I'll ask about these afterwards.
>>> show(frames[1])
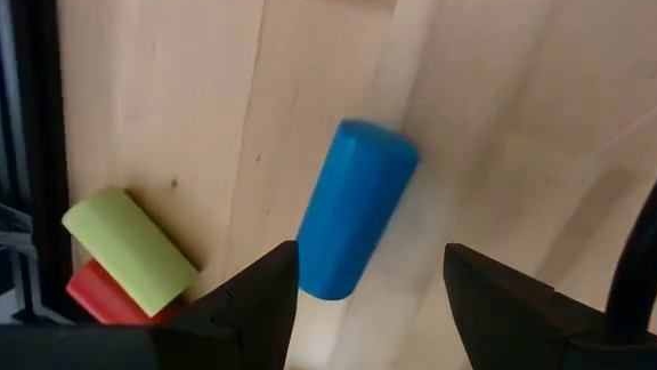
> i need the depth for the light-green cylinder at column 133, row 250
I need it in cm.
17.1 centimetres
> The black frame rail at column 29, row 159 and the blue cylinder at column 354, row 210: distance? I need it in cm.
16.4 centimetres
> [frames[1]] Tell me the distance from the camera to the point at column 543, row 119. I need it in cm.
12.0 centimetres
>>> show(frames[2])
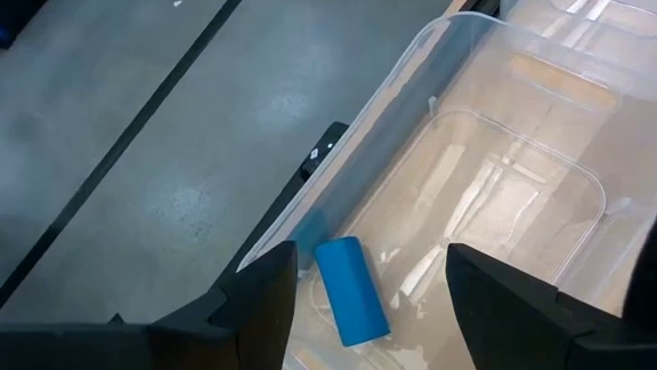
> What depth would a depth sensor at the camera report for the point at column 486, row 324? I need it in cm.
8.1 centimetres
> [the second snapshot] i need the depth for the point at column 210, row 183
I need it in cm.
139.3 centimetres
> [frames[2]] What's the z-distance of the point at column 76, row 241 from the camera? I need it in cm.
149.9 centimetres
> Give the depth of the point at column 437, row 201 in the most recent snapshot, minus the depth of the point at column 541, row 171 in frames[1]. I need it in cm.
12.2 centimetres
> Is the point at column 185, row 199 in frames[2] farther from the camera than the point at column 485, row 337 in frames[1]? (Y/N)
Y
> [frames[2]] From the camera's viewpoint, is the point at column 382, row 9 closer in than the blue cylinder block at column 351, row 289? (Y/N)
N
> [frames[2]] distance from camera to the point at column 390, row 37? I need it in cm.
135.0 centimetres
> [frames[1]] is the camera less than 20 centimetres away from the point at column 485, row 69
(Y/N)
Y
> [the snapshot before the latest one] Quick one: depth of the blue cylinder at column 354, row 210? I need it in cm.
12.4 centimetres
